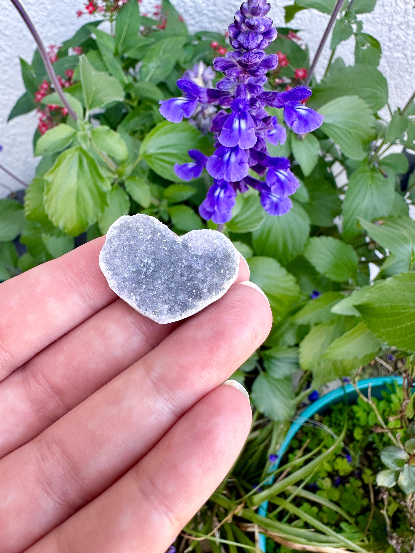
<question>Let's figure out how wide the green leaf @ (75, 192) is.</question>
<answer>2.8 centimeters</answer>
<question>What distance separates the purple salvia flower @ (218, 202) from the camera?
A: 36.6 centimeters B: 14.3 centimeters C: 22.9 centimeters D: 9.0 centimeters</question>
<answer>C: 22.9 centimeters</answer>
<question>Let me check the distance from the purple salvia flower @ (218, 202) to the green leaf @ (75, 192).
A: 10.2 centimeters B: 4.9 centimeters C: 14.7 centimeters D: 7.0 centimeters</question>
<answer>D: 7.0 centimeters</answer>
